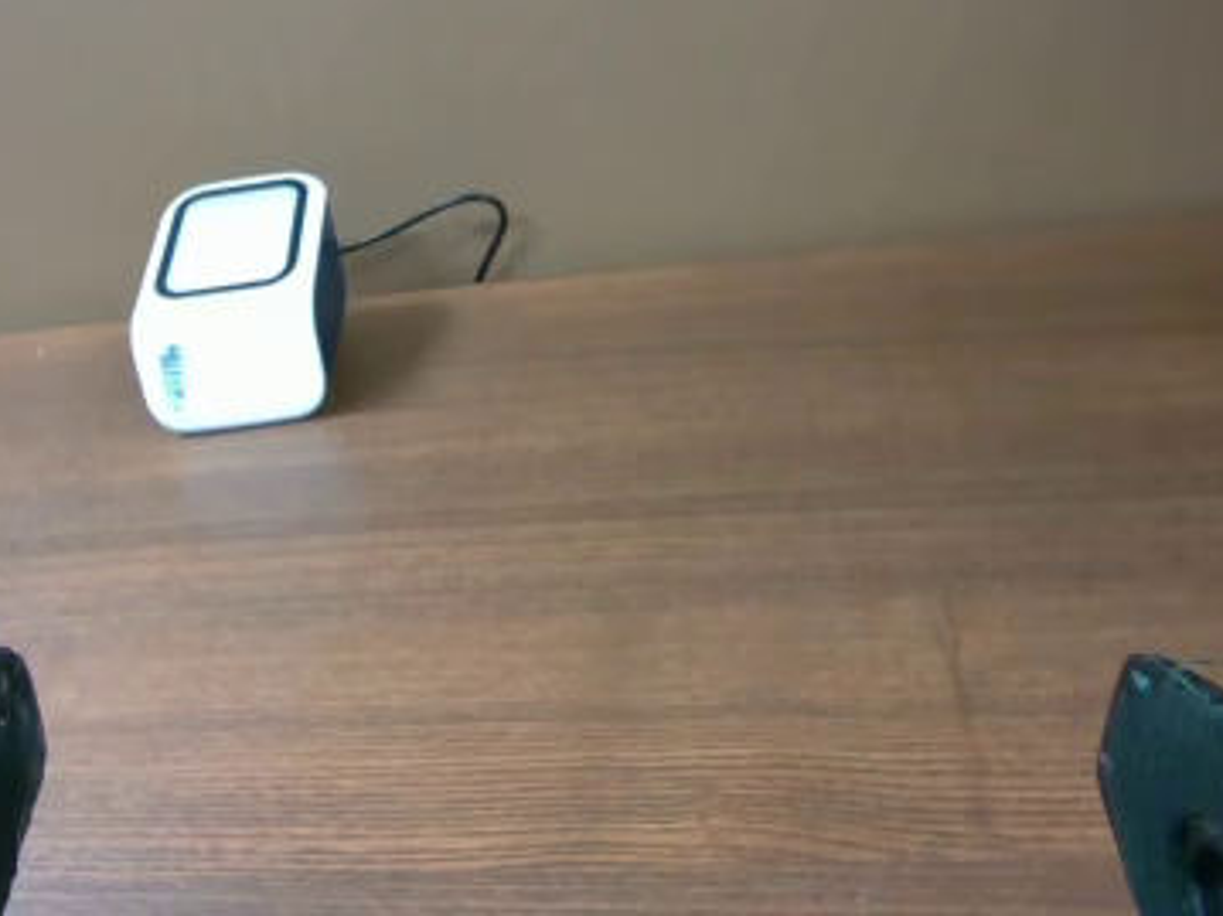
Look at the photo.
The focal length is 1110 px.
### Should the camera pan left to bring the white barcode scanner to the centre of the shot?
yes

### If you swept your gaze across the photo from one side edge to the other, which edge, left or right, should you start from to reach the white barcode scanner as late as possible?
right

